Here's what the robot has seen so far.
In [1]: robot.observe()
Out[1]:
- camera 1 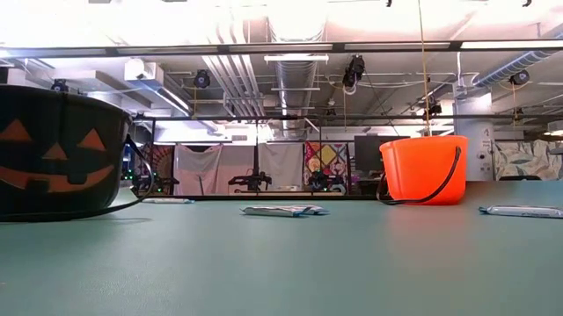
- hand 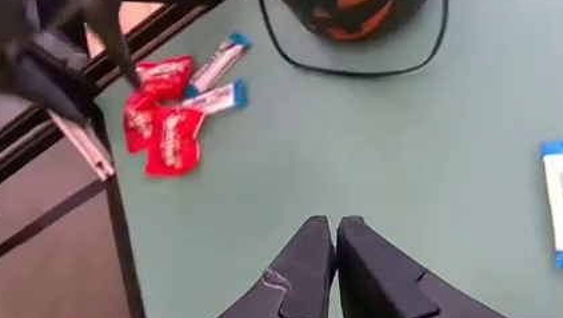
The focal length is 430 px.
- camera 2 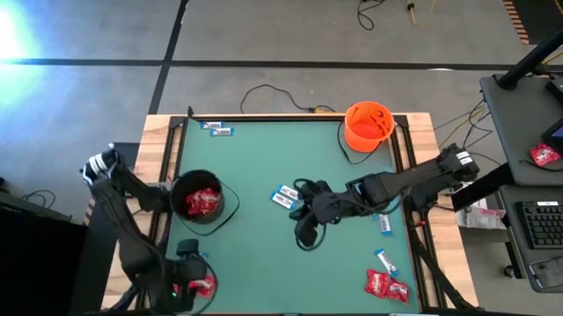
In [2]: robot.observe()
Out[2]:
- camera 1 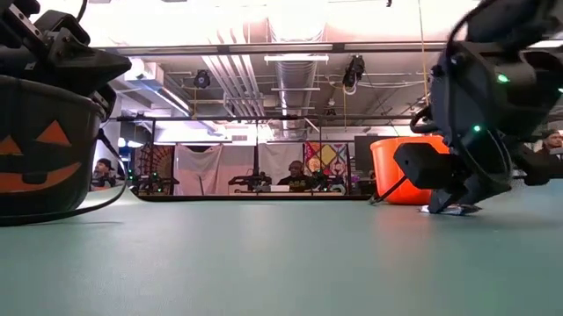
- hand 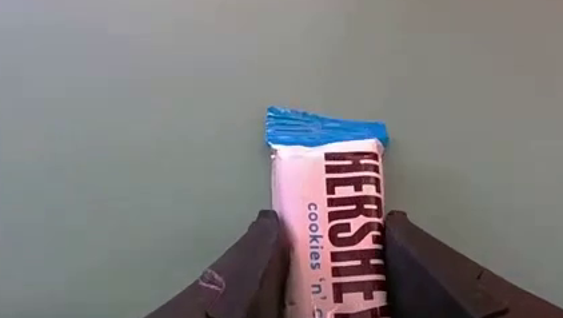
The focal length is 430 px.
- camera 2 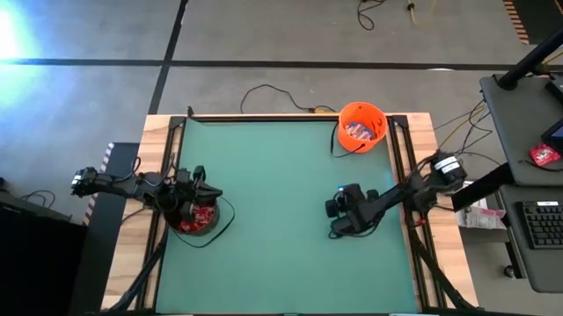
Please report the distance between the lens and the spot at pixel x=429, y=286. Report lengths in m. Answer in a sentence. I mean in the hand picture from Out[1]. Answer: The depth is 0.069m.
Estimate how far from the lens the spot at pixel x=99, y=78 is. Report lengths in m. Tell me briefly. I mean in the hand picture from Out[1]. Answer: Roughly 0.594m from the viewpoint.
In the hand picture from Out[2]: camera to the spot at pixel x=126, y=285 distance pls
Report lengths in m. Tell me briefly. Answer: Around 0.123m.
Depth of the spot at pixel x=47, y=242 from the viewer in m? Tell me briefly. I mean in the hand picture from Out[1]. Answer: 1.722m from the camera.
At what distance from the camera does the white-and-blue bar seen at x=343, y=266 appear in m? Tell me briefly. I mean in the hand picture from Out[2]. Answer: Approximately 0.106m.
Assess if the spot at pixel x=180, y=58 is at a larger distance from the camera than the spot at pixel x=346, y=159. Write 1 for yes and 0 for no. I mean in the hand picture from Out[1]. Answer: 1
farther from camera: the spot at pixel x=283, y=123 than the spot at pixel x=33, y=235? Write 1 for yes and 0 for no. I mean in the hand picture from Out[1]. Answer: 0
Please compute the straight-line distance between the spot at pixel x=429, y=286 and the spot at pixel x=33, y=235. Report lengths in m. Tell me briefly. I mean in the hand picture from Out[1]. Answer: Just about 2.008m.
